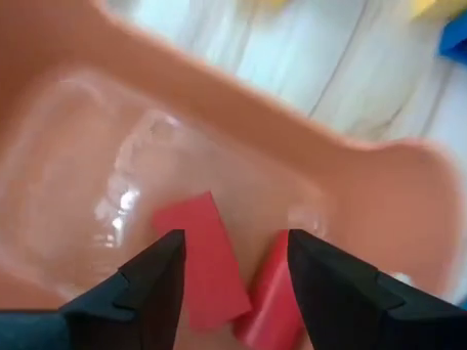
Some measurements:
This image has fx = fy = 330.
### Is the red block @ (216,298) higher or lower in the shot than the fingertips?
Lower.

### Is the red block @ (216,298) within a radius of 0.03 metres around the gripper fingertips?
No.

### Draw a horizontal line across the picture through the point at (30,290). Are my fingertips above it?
Yes.

